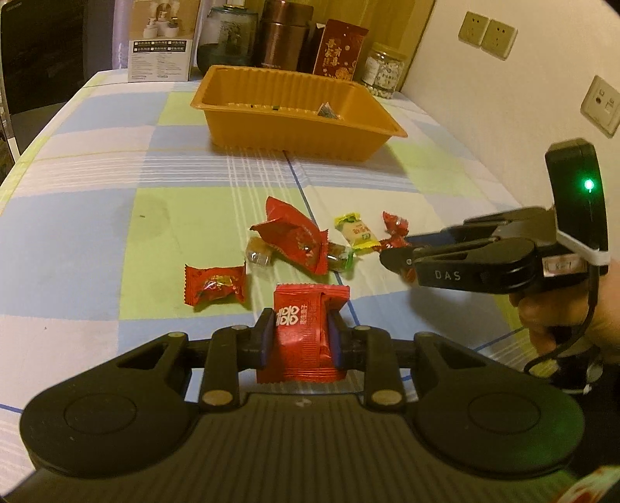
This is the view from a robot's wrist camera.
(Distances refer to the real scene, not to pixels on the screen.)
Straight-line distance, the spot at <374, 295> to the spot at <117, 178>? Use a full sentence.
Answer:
Taking depth into account, the spot at <374, 295> and the spot at <117, 178> are 0.286 metres apart.
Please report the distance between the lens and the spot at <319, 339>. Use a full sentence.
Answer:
The spot at <319, 339> has a depth from the camera of 0.133 metres.
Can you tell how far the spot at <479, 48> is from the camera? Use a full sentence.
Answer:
The spot at <479, 48> has a depth from the camera of 0.480 metres.
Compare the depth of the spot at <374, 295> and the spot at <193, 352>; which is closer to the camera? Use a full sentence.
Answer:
Comparing how far the spot at <374, 295> and the spot at <193, 352> are from the camera, the nearer is the spot at <193, 352>.
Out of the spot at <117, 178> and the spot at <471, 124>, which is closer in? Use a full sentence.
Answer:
The nearer to the camera, of the spot at <117, 178> and the spot at <471, 124>, is the spot at <117, 178>.
